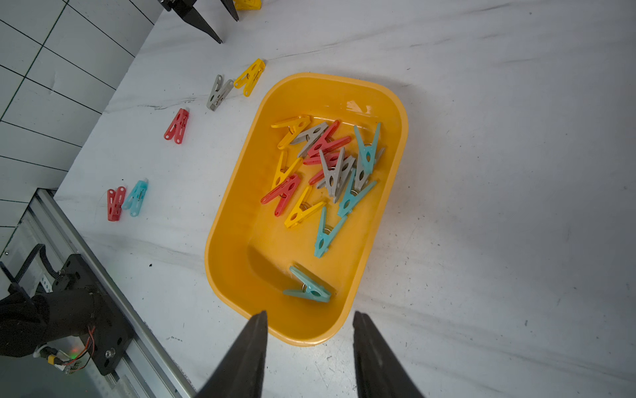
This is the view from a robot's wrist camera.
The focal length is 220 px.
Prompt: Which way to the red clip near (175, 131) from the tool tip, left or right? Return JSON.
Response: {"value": "left"}

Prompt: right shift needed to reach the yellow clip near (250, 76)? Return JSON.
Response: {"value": false}

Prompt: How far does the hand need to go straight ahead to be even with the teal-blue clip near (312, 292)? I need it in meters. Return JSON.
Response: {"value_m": 0.120}

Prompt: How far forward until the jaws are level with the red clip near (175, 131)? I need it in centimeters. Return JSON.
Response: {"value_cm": 31.6}

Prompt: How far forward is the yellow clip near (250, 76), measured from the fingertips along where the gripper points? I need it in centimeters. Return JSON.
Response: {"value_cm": 32.9}

